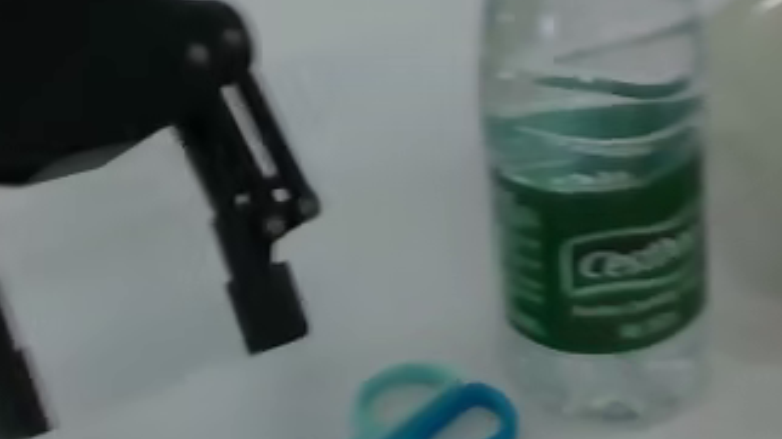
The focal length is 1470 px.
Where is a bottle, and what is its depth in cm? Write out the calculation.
Position in the image: (591, 54)
Edge pixels: (481, 96), (700, 93)
Apparent size = √((700 − 481)² + (96 − 93)²) = 219 px
Physical size ≈ 5.3 cm
Distance from the camera = focal length × physical size / apparent size = 1470 × 5.3 / 219 = 35.6 cm
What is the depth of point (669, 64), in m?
0.35
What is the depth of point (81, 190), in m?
0.59
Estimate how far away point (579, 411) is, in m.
0.42
